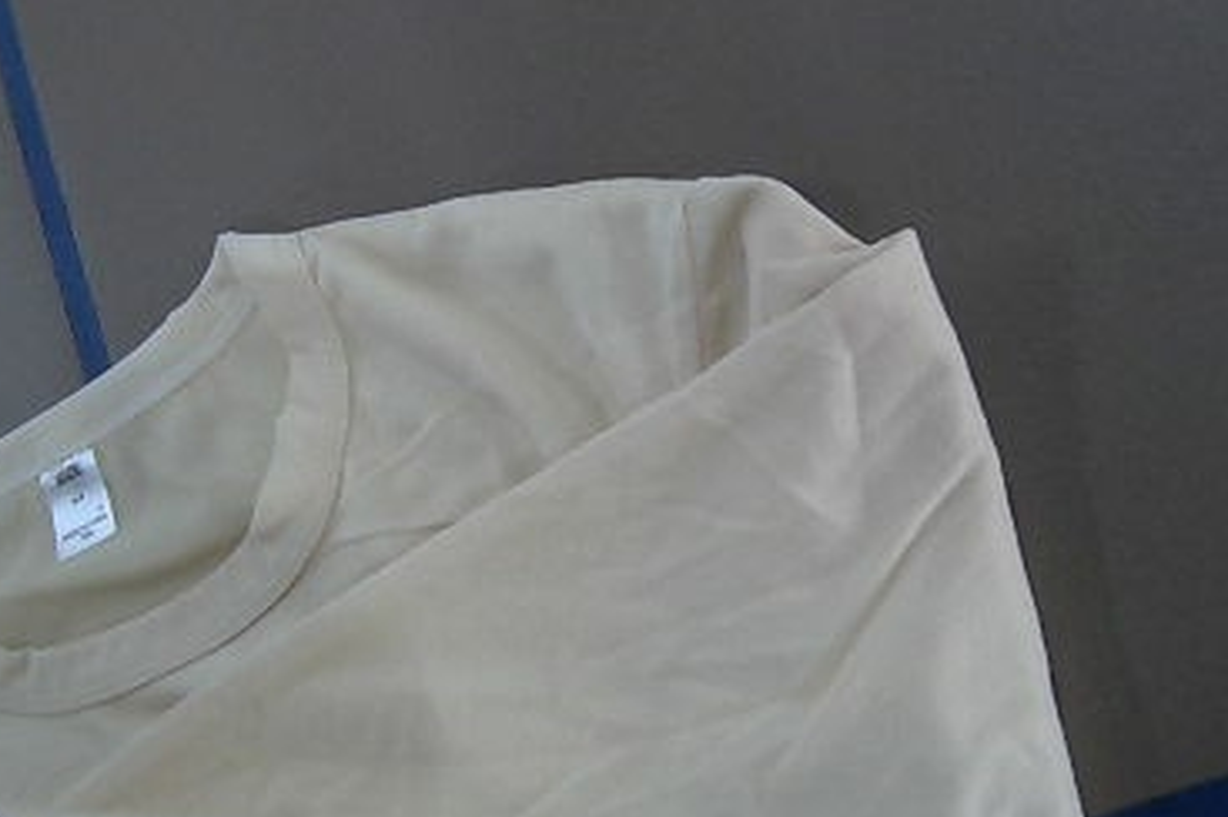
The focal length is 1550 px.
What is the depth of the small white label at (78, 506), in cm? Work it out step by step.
True size ≈ 2.4 cm
Endpoints: (67, 461), (88, 546)
Size in pixels = √((88 − 67)² + (546 − 461)²) = 88 px
Depth = focal length × true size ÷ size in pixels = 1550 × 2.4 ÷ 88 = 42.3 cm
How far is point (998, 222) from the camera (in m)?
0.319
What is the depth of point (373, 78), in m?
0.390
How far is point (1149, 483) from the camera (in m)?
0.303
